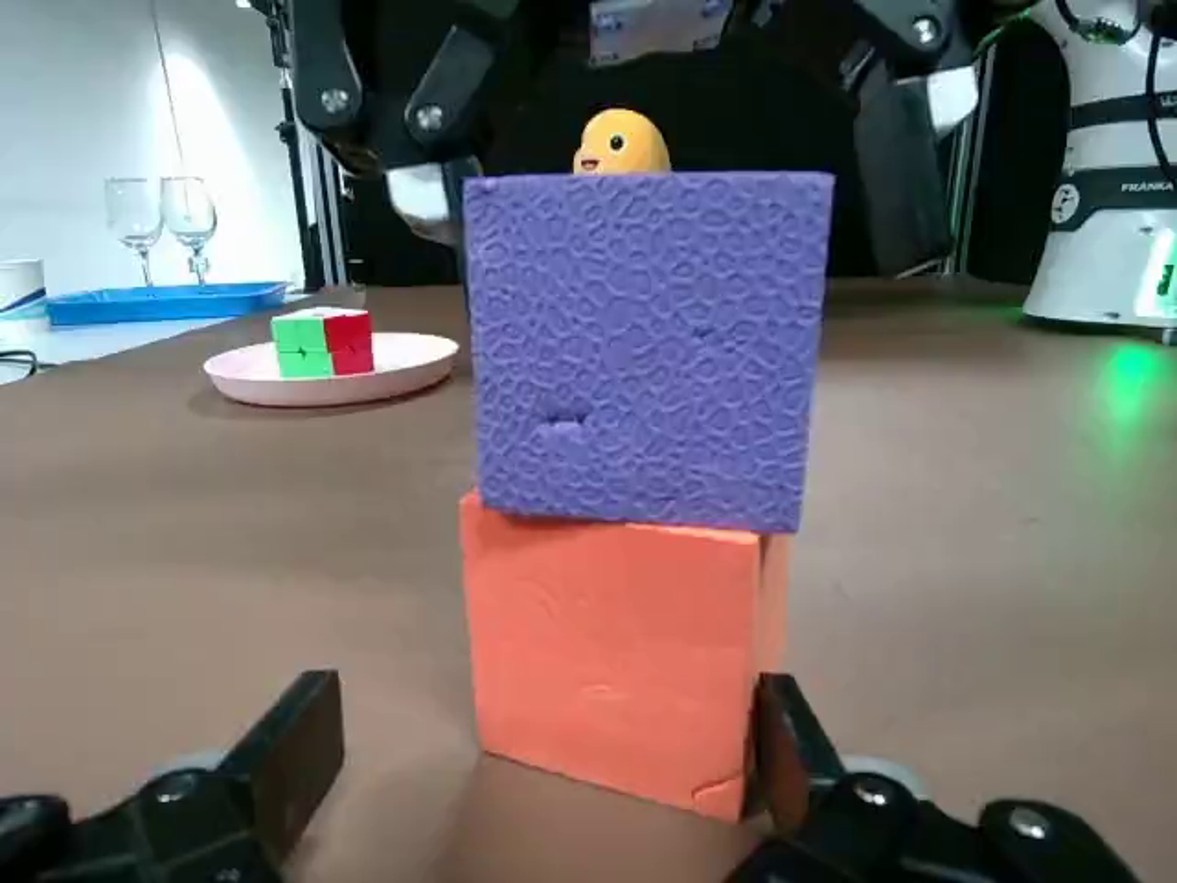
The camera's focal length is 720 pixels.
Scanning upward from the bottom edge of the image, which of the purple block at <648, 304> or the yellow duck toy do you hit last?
the yellow duck toy
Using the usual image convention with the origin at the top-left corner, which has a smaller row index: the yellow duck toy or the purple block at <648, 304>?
the yellow duck toy
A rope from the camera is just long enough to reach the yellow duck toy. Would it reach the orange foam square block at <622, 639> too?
yes
